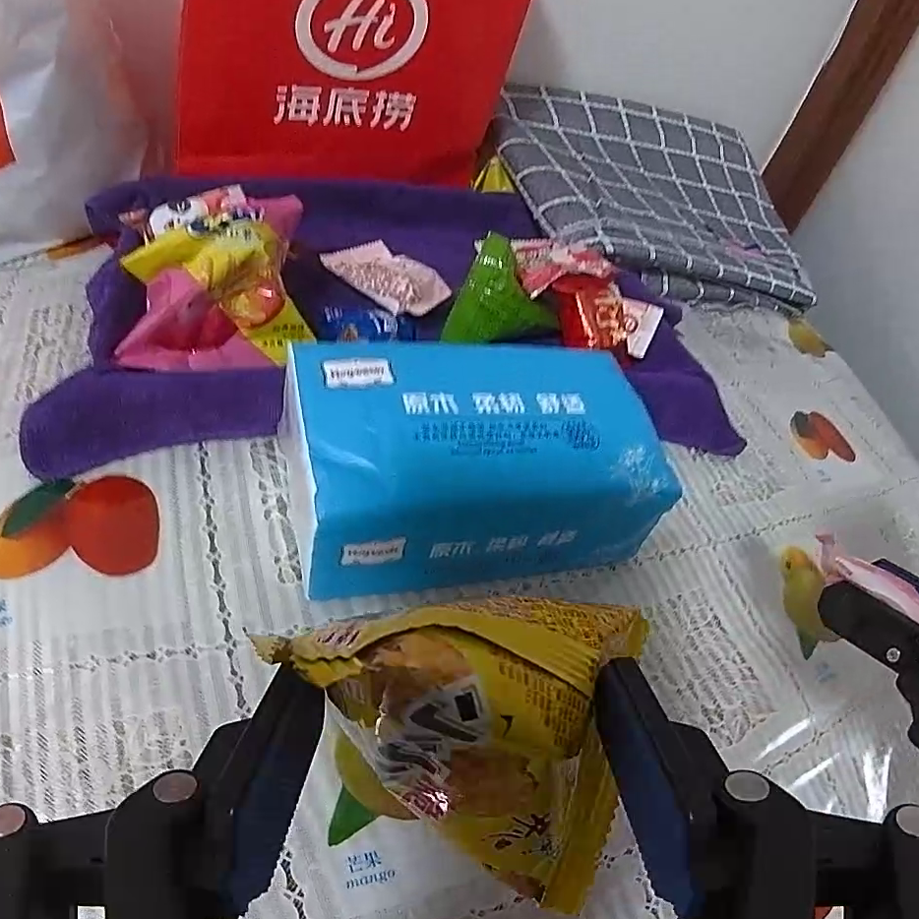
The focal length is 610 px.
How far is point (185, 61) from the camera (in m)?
0.266
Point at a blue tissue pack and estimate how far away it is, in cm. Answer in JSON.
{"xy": [439, 464], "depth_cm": 21.1}
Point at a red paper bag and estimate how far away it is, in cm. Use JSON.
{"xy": [357, 2], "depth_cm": 26.8}
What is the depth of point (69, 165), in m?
0.269
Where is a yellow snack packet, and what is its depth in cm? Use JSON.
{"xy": [466, 704], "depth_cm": 9.4}
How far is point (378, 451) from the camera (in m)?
0.207
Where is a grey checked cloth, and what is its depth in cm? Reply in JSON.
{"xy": [668, 193], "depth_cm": 48.2}
